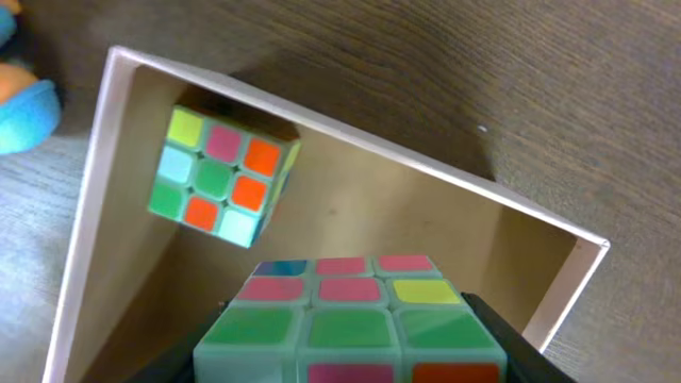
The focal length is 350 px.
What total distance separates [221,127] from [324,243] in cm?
10.8

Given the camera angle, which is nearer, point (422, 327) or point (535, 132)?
point (422, 327)

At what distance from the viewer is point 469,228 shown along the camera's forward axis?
229 millimetres

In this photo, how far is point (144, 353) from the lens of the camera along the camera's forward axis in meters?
0.243

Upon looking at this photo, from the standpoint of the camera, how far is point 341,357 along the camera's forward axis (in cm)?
6.3

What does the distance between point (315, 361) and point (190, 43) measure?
0.210 metres

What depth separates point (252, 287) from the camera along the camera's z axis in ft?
0.293

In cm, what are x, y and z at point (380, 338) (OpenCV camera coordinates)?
(0.8, 2.8, 6.5)

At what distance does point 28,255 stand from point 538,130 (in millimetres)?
362

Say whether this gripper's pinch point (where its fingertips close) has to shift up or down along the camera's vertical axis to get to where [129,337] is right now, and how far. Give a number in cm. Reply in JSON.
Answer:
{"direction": "down", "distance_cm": 6.0}

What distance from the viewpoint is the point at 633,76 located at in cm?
20.4

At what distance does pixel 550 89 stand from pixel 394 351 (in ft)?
0.683

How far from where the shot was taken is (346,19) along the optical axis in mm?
204

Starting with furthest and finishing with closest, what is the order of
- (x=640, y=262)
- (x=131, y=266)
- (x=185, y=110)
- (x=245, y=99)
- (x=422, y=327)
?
(x=640, y=262) → (x=131, y=266) → (x=185, y=110) → (x=245, y=99) → (x=422, y=327)

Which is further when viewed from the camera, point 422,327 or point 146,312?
point 146,312

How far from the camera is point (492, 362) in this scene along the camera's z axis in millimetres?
65

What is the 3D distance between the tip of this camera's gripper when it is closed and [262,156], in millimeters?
94

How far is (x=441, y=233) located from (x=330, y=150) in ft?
0.301

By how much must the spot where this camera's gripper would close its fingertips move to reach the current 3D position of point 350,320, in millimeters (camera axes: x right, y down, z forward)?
(3, -8, -23)

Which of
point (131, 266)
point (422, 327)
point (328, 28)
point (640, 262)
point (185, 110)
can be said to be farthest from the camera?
point (640, 262)

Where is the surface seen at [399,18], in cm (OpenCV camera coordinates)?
(3.7, -10.1, 20.3)

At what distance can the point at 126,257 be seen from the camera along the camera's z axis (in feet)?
0.570

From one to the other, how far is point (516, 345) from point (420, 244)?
165 mm

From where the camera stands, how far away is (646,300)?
236mm

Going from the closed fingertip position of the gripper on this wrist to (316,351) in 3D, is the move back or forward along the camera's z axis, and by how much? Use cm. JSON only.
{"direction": "back", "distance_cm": 3.2}

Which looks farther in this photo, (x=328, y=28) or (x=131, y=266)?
(x=328, y=28)

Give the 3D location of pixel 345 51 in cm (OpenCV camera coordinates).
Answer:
(0.5, -8.4, 20.8)
